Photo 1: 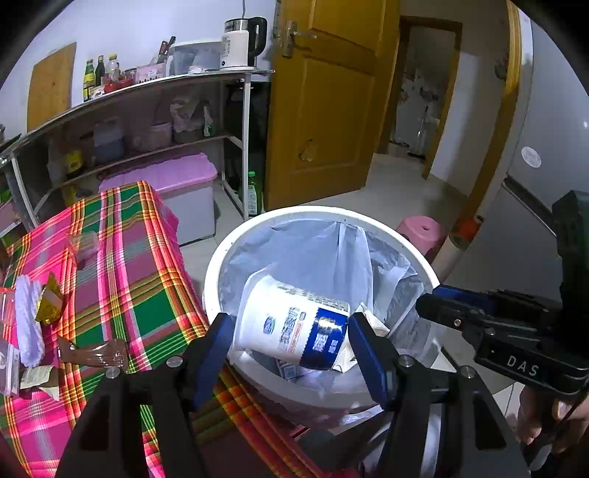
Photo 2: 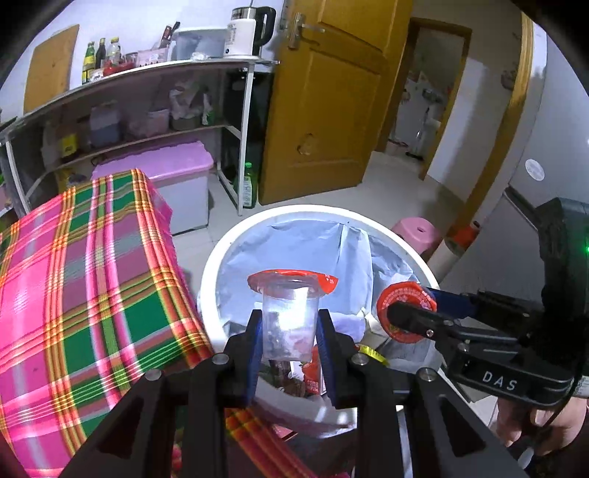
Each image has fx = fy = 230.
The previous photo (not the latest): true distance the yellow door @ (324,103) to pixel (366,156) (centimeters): 56.3
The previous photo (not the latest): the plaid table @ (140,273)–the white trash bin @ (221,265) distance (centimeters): 9.0
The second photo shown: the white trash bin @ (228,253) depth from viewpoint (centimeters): 21.2
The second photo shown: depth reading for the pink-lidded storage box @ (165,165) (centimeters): 71.1
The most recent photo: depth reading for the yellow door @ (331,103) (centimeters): 92.2
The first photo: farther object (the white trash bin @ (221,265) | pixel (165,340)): white trash bin @ (221,265)
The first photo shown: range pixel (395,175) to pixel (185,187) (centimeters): 193.8
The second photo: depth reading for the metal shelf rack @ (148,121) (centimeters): 72.7
